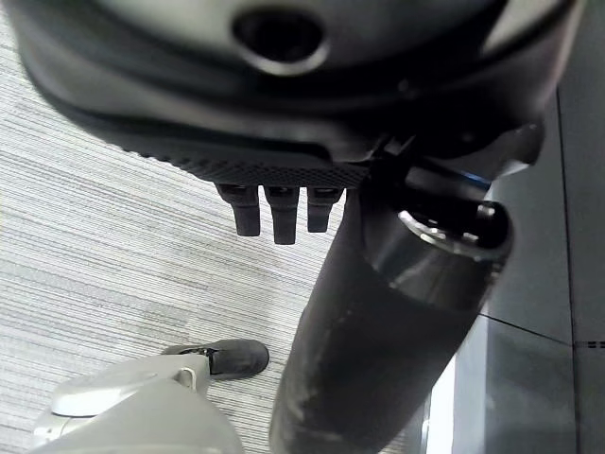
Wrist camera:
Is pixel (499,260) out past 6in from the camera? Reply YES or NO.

NO.

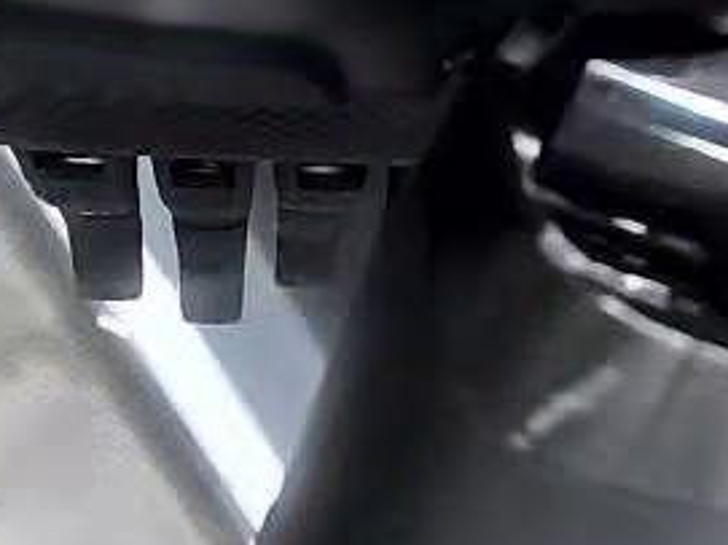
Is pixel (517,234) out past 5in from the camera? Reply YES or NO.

NO.

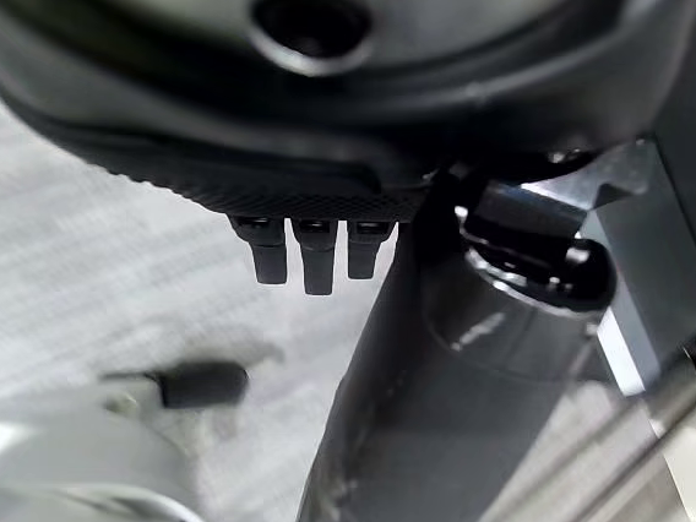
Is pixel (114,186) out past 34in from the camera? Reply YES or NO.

NO.

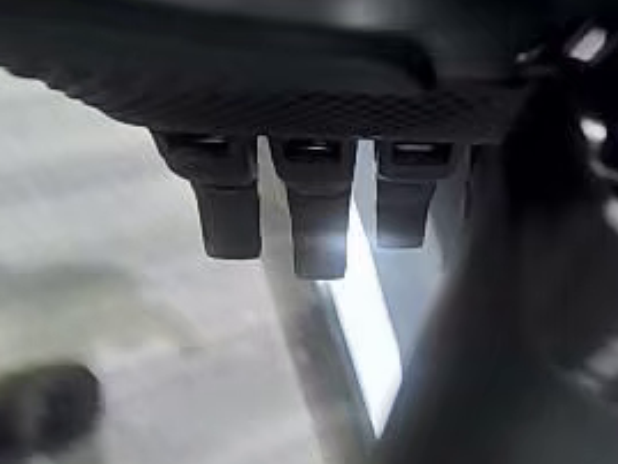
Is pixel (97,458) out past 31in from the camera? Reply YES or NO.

NO.

